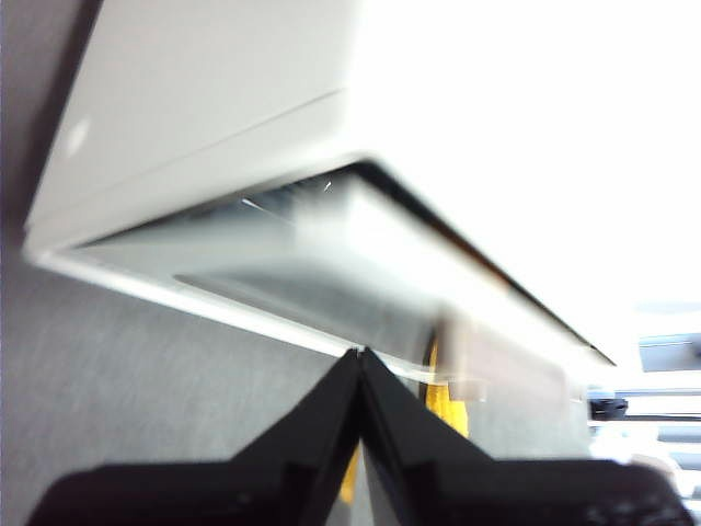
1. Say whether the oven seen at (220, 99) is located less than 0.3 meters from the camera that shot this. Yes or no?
yes
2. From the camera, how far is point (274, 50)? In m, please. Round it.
0.14
